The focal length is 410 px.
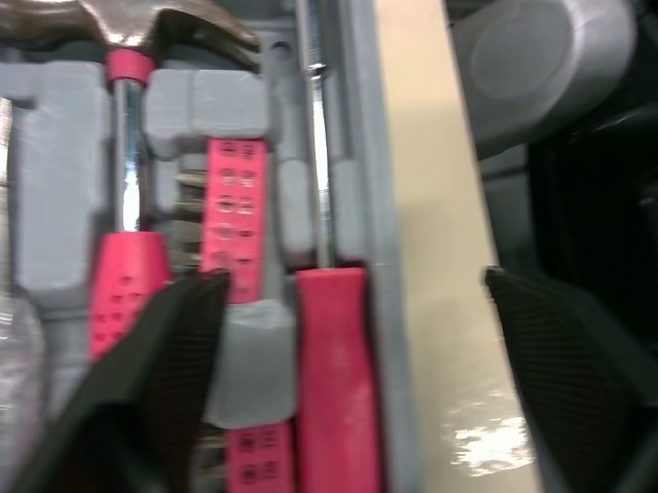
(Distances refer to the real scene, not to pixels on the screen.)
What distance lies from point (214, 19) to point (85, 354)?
0.335 ft

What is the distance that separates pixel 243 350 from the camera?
0.106m

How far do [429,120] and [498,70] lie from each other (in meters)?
0.135

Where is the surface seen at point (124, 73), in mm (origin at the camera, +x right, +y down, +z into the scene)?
(-58, -50, 114)

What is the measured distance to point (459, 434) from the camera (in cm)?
13.2

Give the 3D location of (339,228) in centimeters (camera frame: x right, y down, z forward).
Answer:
(0.3, -0.6, 12.1)

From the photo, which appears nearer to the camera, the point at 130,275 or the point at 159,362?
the point at 159,362

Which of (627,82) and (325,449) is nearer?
(325,449)

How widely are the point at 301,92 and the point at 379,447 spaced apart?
107 millimetres

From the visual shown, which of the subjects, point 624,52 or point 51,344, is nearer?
point 51,344

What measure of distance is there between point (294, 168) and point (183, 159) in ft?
0.105

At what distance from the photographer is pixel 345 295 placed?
0.110 meters

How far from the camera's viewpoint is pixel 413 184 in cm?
14.0

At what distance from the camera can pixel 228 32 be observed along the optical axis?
119 millimetres

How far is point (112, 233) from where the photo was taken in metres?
0.109

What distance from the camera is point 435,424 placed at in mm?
131

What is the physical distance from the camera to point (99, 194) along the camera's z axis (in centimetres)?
10.9

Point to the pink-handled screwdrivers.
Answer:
[329,359]
